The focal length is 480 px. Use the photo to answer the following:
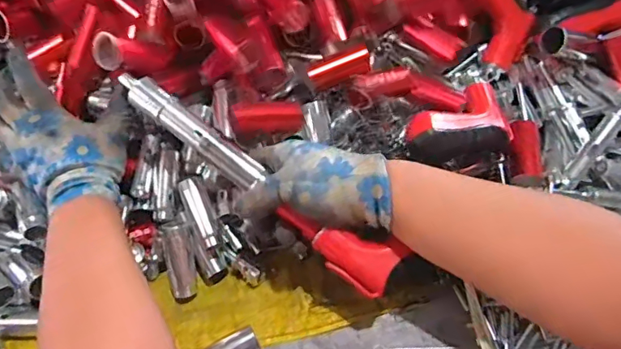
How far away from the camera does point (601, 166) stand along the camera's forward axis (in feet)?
1.487

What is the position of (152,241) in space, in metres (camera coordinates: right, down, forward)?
(-0.154, 0.065, 0.466)

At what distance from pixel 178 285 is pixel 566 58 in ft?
1.527

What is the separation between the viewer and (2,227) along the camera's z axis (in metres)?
0.476

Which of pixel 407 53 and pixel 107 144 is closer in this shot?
pixel 107 144

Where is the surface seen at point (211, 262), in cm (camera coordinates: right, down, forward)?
(-9.5, 8.5, 46.1)

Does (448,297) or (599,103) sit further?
(599,103)

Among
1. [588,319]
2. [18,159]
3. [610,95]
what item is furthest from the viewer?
[610,95]

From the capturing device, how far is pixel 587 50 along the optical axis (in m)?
0.494

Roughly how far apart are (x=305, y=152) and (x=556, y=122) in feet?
0.945

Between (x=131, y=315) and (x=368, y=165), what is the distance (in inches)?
7.89

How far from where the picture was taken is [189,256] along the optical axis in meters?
0.456

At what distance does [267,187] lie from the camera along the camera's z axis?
1.235ft

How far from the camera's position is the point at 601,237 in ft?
0.944

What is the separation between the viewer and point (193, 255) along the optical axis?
45.7 centimetres

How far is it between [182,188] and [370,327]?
8.57 inches

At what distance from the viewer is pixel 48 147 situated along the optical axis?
430 mm

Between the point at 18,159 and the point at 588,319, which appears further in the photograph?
the point at 18,159

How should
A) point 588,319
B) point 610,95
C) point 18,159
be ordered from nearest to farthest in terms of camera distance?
point 588,319
point 18,159
point 610,95

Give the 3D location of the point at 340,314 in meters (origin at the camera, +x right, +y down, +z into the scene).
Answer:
(0.027, 0.129, 0.441)

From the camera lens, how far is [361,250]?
39.2 centimetres

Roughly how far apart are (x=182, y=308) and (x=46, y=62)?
0.975 ft

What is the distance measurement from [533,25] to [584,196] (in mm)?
199
